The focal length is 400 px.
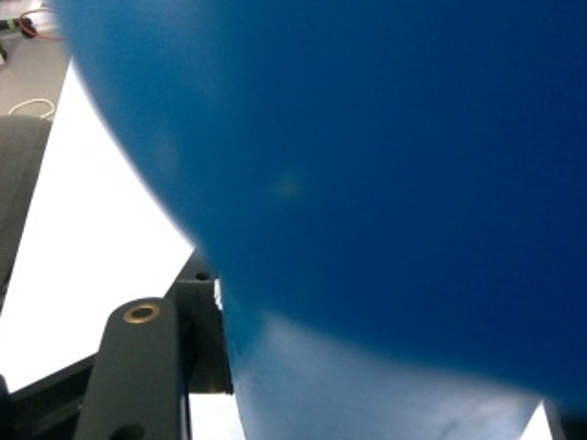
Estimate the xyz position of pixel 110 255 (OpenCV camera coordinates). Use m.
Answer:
(-0.090, 0.018, 0.201)

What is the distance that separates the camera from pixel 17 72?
1.83 m

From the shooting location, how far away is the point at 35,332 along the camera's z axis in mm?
172

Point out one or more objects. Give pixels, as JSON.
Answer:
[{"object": "blue bottle", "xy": [433, 184]}]

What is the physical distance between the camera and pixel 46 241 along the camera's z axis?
0.21 meters

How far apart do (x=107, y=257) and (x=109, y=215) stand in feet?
0.10

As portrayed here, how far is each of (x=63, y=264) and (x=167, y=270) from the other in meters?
0.05

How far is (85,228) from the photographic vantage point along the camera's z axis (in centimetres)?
21.6

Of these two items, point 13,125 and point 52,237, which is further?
point 13,125

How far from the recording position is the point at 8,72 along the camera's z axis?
1.83 m

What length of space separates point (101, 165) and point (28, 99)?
1755 mm

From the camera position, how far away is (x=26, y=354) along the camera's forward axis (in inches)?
6.50

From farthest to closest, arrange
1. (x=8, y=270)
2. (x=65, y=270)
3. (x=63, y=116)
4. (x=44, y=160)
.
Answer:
(x=8, y=270) > (x=63, y=116) > (x=44, y=160) > (x=65, y=270)

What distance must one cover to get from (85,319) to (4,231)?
23.5 centimetres

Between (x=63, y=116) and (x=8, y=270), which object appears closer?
(x=63, y=116)

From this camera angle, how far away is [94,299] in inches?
7.20

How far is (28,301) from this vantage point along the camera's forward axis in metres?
0.18

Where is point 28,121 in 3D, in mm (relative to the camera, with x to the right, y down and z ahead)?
(-248, -92, 382)
